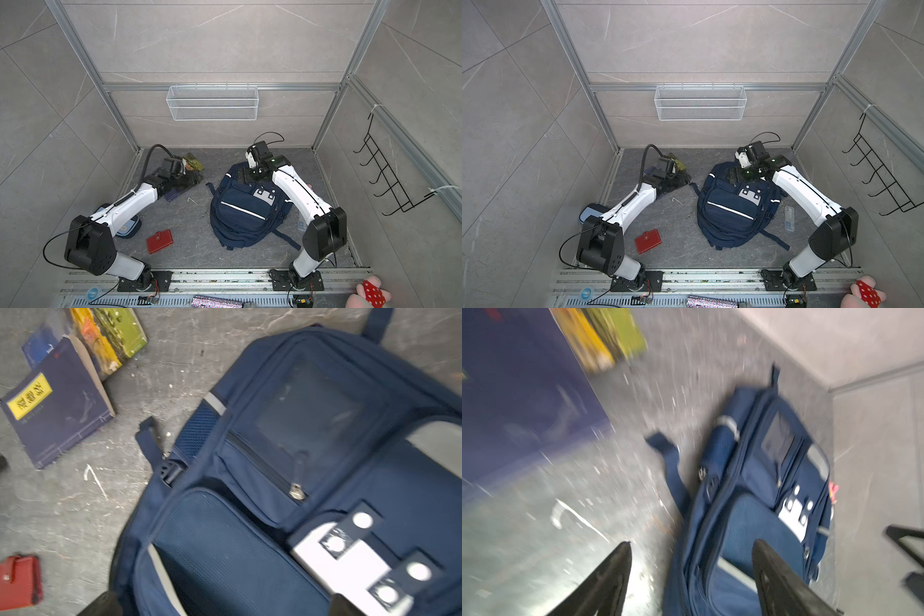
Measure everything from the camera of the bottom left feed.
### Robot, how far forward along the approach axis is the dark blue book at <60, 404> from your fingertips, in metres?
0.308 m

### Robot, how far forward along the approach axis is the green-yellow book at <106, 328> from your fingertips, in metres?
0.352 m

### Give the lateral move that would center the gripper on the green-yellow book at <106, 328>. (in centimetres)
left: 18.5 cm

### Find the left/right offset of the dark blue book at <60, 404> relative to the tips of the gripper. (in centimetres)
left: 26.5 cm

